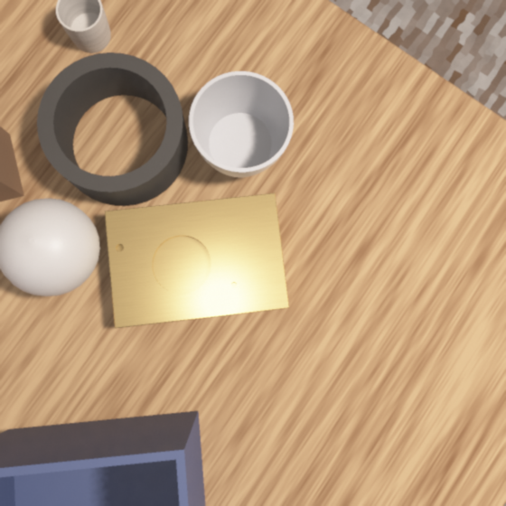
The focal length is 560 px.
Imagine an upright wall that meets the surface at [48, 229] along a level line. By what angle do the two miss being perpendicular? 22 deg
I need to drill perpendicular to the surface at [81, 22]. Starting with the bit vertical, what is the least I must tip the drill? 0 deg
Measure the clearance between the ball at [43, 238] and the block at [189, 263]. 6 mm
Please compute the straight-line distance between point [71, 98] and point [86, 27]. 71 mm
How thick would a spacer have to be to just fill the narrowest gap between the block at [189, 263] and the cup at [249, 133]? 14 mm
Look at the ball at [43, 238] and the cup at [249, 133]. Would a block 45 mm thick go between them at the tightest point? Yes
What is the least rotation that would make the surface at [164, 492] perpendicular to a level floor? 90 deg
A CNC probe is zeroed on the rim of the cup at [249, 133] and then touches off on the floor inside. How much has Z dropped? 48 mm
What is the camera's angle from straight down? 7 deg
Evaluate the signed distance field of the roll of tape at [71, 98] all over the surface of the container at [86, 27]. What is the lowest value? 25 mm
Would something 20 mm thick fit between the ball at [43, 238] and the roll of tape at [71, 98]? No
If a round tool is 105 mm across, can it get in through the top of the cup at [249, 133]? No
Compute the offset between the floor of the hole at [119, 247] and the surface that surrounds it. 6 mm
